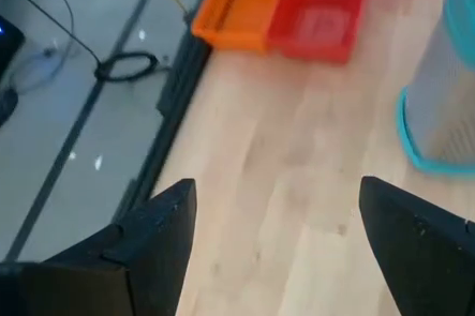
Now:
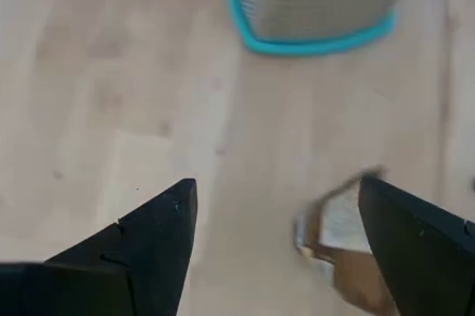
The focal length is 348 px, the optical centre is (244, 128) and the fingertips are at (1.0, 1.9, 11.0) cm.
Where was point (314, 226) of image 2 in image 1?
out of view
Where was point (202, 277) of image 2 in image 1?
out of view
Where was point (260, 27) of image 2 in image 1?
[428, 149]
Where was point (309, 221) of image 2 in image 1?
out of view
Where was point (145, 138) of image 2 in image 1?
[326, 235]
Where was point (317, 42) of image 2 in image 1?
out of view
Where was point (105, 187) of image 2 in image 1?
[292, 269]
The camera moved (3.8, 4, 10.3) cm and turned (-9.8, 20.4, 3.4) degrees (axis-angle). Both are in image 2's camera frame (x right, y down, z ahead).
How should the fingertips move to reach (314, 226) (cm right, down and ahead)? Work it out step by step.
In image 1: out of view, so can't triangulate
Depth ≈ 25.3 cm
Right of the camera = (x - centre x) × depth / focal length = (314 - 244) × 25.3 / 348 = 5.1 cm
Down from the camera = (y - centre y) × depth / focal length = (226 - 128) × 25.3 / 348 = 7.1 cm
From the fingertips = (right, down, depth) - fingertips = (5.1, 7.1, 25.3) - (1.0, 1.9, 11.0) = (4.1, 5.2, 14.3) cm
Between the fingers? no
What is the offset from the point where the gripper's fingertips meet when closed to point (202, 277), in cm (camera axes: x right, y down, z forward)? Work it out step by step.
In image 1: out of view, so can't triangulate
Depth ≈ 27.6 cm
Right of the camera = (x - centre x) × depth / focal length = (202 - 244) × 27.6 / 348 = -3.3 cm
Down from the camera = (y - centre y) × depth / focal length = (277 - 128) × 27.6 / 348 = 11.8 cm
From the fingertips = (right, down, depth) - fingertips = (-3.3, 11.8, 27.6) - (1.0, 1.9, 11.0) = (-4.3, 9.9, 16.6) cm
Between the fingers? no
